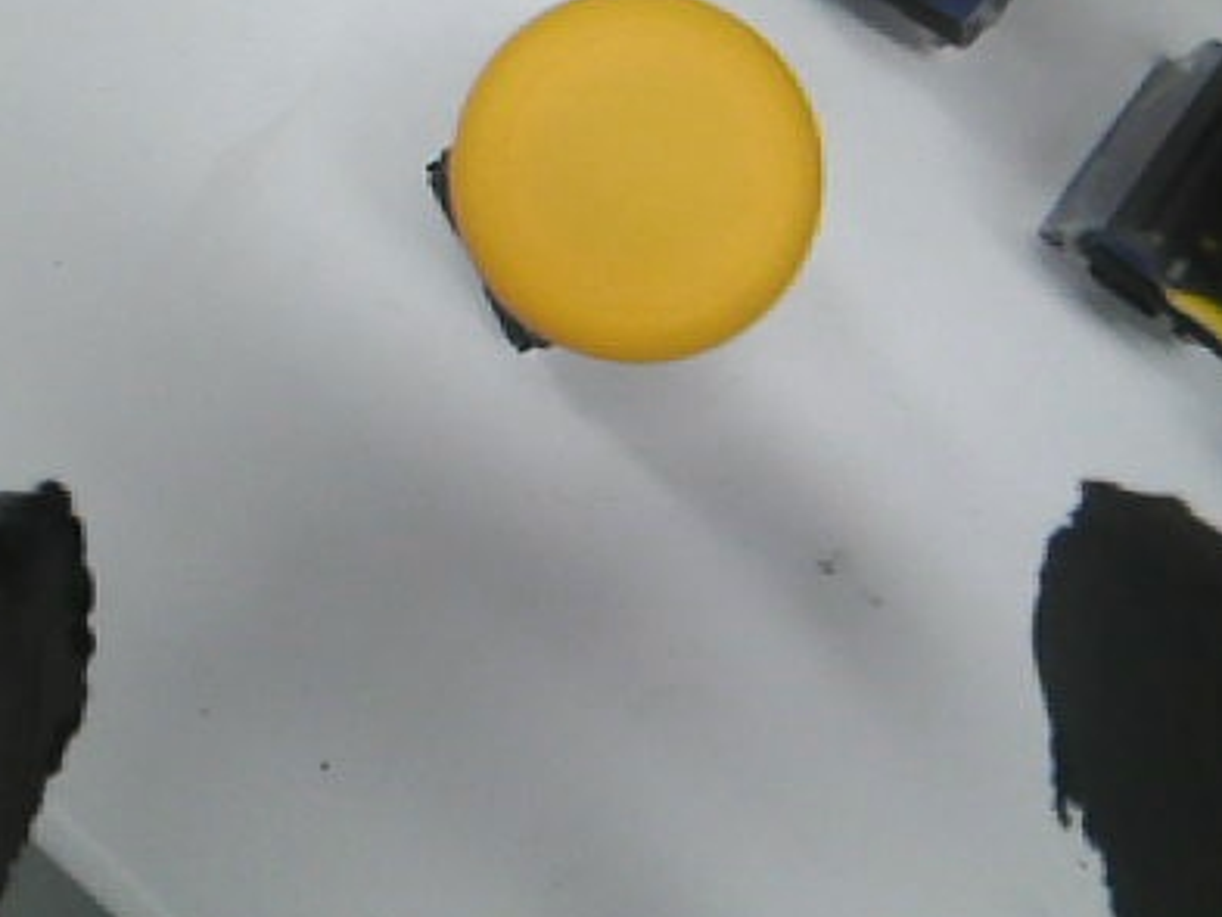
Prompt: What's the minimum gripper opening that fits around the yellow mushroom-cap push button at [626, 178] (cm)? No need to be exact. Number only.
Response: 4

